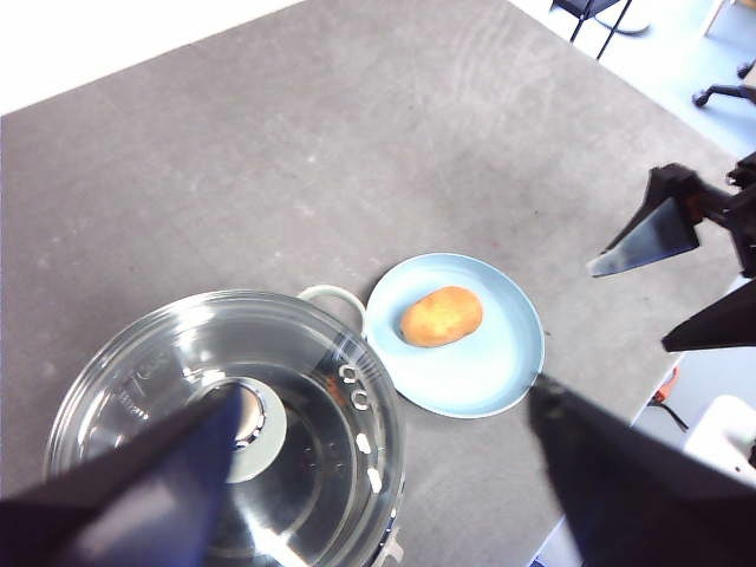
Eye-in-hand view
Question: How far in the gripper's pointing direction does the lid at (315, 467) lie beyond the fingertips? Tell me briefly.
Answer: The lid is 8.7 inches ahead.

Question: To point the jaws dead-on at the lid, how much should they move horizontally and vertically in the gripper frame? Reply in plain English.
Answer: 2.1 inches to the left and 8.0 inches down, then it's aligned.

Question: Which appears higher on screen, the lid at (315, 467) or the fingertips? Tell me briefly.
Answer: In the 2D image, the fingertips appear higher than the lid at (315, 467).

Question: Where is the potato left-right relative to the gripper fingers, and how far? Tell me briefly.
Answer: Just about 2.7 inches to the right.

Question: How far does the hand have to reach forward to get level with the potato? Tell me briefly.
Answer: 15.9 inches or so.

